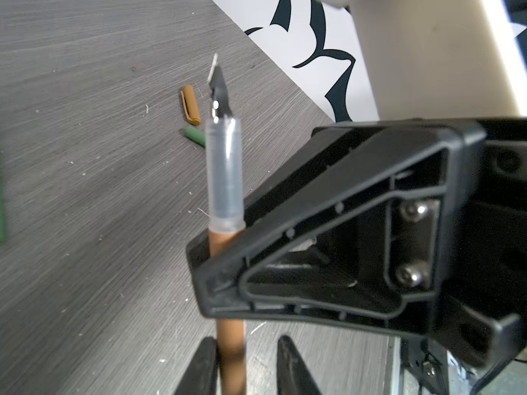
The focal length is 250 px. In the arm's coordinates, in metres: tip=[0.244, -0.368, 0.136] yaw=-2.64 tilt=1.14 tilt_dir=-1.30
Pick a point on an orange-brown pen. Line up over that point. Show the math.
Orange-brown pen: pixel (230, 367)
Spot straight below the gripper: (169, 374)
Offset right in the image ≈ -0.007 m, after correcting for the viewing angle (in raw pixels, the point is right of the landing spot)
Offset up in the image ≈ -0.005 m, after correcting for the viewing angle (in raw pixels, the point is above the landing spot)
Image right, in the arm's axes = (cos(yaw), sin(yaw)) = (cos(-2.64), sin(-2.64)) = (-0.877, -0.481)
Image up, in the arm's axes = (-sin(yaw), cos(yaw)) = (0.481, -0.877)
Move = offset right · image right + offset up · image up = -0.007 · (-0.877, -0.481) + (-0.005) · (0.481, -0.877) = (0.004, 0.008) m
New position = tip + move = (0.244, -0.368) + (0.004, 0.008) = (0.248, -0.360) m
Length of the move = √(0.004² + 0.008²) = 0.009 m
Lined up to begin with (within 0.02 m)? 0.009 < 0.02, so yes
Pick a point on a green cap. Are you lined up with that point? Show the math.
Green cap: pixel (196, 137)
Spot straight below the gripper: (169, 374)
Offset right in the image ≈ -0.010 m, after correcting for the viewing angle (in raw pixels, the point is right of the landing spot)
Offset up in the image ≈ 0.230 m
Image right, in the arm's axes = (cos(yaw), sin(yaw)) = (cos(-2.64), sin(-2.64)) = (-0.877, -0.481)
Image up, in the arm's axes = (-sin(yaw), cos(yaw)) = (0.481, -0.877)
Move = offset right · image right + offset up · image up = -0.010 · (-0.877, -0.481) + 0.230 · (0.481, -0.877) = (0.119, -0.197) m
New position = tip + move = (0.244, -0.368) + (0.119, -0.197) = (0.363, -0.565) m
Length of the move = √(0.119² + (-0.197)²) = 0.230 m
Lined up (within 0.02 m)? 0.230 ≥ 0.02, so no
